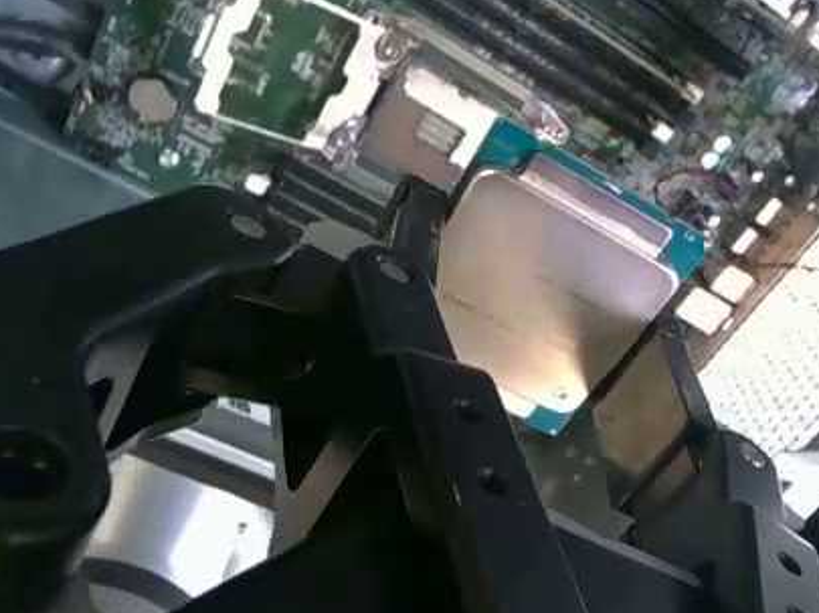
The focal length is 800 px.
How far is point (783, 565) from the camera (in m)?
0.09
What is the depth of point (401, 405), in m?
0.09
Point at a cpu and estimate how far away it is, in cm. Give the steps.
Pixel: (547, 276)
Opposite edges: (447, 221), (633, 342)
Apparent size = √((633 - 447)² + (342 - 221)²) = 222 px
True size ≈ 4.0 cm
Distance from the camera = focal length · true size / apparent size = 800 · 4.0 / 222 = 14.4 cm
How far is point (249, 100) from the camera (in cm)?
35.4
